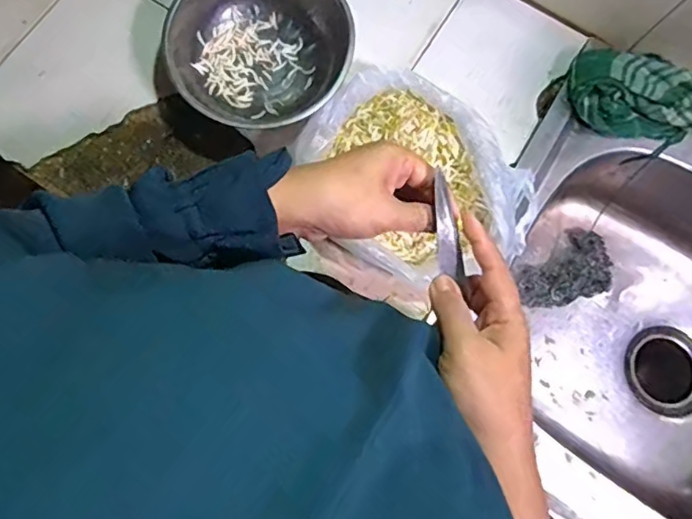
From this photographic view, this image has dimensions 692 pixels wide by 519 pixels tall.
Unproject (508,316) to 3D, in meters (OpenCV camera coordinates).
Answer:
(0.104, 0.033, 0.378)

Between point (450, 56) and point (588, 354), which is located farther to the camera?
point (588, 354)

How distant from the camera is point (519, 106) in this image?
624 millimetres

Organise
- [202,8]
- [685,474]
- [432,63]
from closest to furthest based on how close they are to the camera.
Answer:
[202,8]
[432,63]
[685,474]

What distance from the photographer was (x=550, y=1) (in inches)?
24.65

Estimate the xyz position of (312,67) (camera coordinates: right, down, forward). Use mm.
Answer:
(-39, -222, 611)

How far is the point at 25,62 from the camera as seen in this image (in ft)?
2.02

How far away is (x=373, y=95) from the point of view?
56.7 cm

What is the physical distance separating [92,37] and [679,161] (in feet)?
2.33

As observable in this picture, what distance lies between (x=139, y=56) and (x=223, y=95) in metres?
0.17

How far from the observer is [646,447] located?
0.77 meters

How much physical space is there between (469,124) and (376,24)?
170 mm

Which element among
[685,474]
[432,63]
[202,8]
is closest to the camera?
[202,8]

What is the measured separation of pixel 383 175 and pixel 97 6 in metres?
0.46

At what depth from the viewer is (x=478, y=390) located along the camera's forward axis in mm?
349

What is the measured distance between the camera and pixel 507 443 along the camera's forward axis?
34.7 centimetres

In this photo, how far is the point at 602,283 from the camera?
74.2cm

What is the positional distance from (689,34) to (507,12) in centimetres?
19.0

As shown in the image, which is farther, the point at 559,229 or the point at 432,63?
the point at 559,229

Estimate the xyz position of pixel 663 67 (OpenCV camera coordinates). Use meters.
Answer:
(0.353, -0.217, 0.616)

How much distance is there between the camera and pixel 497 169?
545 millimetres

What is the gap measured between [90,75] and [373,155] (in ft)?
1.56
